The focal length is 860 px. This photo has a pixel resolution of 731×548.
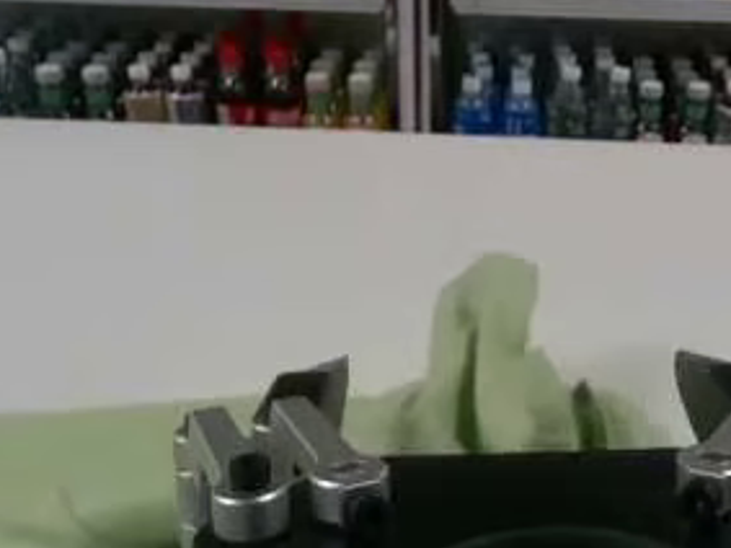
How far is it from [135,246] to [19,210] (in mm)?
84

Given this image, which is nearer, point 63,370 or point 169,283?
point 63,370

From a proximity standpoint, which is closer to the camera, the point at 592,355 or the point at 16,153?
the point at 592,355

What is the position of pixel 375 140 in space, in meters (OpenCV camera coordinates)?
(0.009, -0.089, 0.583)

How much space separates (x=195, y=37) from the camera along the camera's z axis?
64.26 inches

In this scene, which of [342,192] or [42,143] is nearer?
[342,192]

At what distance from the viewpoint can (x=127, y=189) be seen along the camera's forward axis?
52.8cm

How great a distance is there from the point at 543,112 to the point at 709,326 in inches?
42.49

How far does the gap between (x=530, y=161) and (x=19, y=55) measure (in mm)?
1202

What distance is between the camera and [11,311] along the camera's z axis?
1.375 feet

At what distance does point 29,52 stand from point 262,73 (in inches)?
15.24

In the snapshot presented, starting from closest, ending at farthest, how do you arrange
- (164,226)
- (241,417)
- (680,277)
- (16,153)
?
(241,417), (680,277), (164,226), (16,153)

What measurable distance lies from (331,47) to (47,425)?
1281mm

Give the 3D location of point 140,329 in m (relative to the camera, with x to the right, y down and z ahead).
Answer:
(-0.095, 0.024, 0.401)

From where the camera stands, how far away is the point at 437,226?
0.475 meters

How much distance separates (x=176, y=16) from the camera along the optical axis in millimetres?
1654

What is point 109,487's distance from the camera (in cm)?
31.8

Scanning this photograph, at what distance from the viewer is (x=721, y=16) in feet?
4.081

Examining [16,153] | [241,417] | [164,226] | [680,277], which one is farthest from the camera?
[16,153]

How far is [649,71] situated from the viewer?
4.563 ft

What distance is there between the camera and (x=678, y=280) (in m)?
0.416

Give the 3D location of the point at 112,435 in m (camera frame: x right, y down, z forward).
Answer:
(-0.090, 0.059, 0.340)

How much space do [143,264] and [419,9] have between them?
35.23 inches
